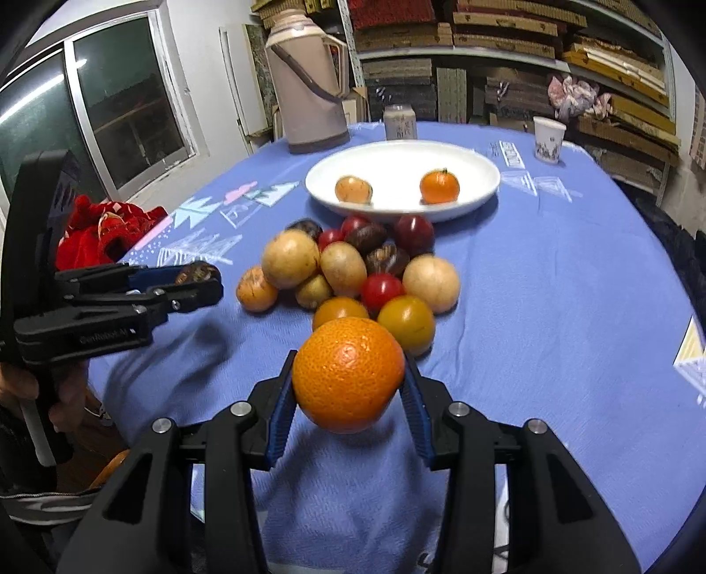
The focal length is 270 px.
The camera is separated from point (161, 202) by 111.6 cm.
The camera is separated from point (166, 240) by 39.1 cm.
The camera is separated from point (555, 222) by 24.9 cm.
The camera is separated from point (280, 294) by 24.0 cm.
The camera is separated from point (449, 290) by 18.2 cm.
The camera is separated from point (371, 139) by 57.6 cm.
